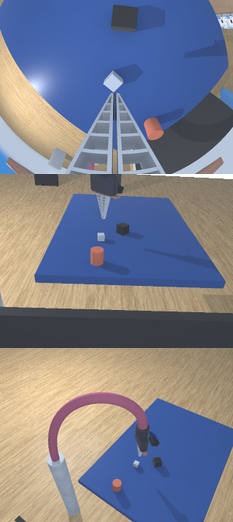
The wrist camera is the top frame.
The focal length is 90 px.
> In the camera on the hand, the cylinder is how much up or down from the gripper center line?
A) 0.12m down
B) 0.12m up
A
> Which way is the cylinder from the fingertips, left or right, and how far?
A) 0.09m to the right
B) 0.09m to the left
A
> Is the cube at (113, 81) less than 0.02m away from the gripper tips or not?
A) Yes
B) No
B
